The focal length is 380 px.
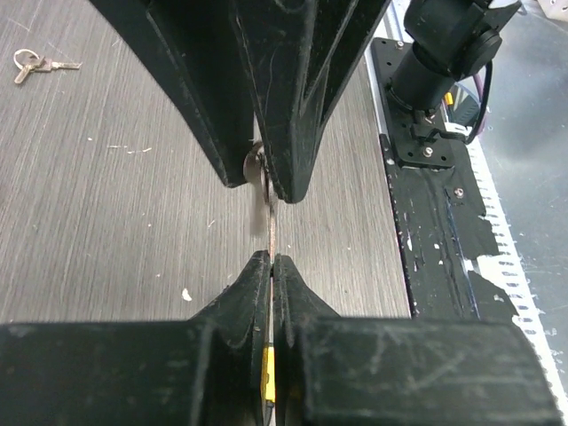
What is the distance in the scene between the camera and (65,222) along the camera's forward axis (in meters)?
0.304

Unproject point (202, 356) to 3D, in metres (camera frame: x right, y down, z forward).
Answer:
(-0.007, 0.013, 0.035)

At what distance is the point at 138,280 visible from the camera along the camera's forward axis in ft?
0.969

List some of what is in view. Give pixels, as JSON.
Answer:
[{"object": "key", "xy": [270, 213]}]

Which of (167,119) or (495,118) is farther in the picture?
(495,118)

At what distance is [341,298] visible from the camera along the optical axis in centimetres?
32.7

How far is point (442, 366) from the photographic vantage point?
0.032 metres

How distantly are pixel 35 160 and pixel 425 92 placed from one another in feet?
1.283

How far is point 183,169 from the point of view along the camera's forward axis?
13.87 inches

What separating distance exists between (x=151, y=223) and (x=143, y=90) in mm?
152

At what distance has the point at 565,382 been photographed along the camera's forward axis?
33.4cm

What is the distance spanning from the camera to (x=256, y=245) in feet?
1.091

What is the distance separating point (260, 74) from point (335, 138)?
1.080 feet

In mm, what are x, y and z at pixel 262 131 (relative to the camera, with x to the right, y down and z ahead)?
(-6, -23, 110)

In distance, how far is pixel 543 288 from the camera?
14.84 inches

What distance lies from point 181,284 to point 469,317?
253 mm

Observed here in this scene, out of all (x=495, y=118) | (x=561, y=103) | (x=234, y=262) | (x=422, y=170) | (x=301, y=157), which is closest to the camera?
(x=301, y=157)

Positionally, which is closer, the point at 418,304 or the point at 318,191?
the point at 418,304
